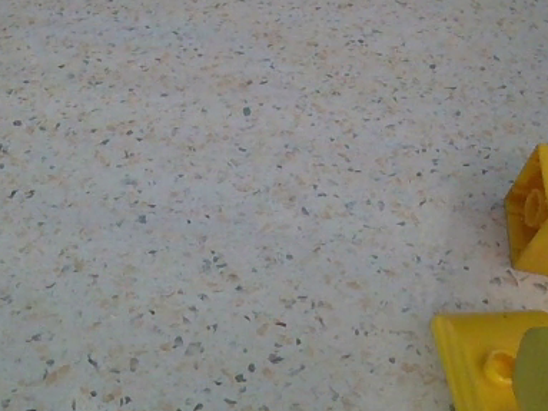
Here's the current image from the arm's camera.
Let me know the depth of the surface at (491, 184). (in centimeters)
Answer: About 22.4 centimeters from the camera.
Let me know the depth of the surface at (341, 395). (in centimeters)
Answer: About 17.1 centimeters from the camera.
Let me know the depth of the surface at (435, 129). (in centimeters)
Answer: About 24.1 centimeters from the camera.
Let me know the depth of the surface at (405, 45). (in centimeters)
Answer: About 27.7 centimeters from the camera.
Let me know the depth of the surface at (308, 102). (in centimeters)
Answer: About 24.8 centimeters from the camera.
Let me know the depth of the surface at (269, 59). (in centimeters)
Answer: About 26.5 centimeters from the camera.
